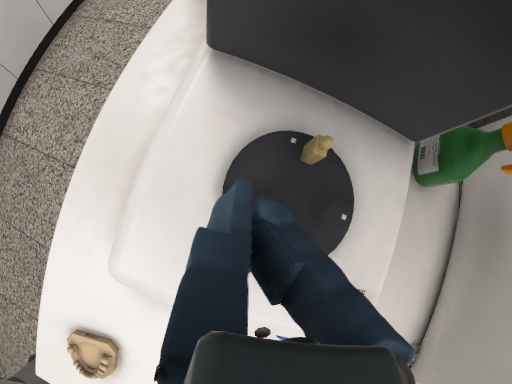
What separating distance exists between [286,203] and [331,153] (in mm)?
63

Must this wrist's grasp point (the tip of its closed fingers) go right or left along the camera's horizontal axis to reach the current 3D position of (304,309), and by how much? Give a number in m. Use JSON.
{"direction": "right", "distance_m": 0.026}

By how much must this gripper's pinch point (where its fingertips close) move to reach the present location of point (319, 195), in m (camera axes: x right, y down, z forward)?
(0.061, -0.006, 0.069)

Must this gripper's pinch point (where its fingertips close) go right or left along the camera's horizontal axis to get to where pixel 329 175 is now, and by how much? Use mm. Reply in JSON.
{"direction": "right", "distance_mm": 71}

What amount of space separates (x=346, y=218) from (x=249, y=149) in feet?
0.35

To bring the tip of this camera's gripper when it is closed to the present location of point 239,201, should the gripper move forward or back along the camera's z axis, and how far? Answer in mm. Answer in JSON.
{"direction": "back", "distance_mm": 30}

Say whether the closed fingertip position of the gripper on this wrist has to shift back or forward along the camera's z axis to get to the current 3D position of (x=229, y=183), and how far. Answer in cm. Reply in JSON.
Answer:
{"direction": "forward", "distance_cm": 5.7}

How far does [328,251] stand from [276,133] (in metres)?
0.11

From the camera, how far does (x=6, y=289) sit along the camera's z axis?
0.92 m

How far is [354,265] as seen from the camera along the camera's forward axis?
23.3 cm

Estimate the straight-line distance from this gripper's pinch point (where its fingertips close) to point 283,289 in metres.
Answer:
0.06

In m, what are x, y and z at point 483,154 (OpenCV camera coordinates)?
(0.280, -0.046, 0.229)

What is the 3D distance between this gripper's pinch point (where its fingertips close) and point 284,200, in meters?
0.07

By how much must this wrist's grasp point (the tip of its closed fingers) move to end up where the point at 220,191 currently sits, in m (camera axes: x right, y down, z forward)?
(-0.024, -0.009, 0.069)

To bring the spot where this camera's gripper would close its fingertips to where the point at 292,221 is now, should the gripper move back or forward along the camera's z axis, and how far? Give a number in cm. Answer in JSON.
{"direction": "back", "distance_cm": 2.8}

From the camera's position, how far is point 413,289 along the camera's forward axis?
1.089ft

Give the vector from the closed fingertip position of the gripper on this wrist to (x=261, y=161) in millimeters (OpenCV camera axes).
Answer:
(11, -34, 64)

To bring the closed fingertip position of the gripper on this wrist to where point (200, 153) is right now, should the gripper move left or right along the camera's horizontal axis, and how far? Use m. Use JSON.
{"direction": "left", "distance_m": 0.042}

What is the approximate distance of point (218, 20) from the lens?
0.18 meters

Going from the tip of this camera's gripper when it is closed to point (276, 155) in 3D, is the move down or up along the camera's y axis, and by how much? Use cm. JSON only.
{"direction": "up", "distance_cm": 4.0}
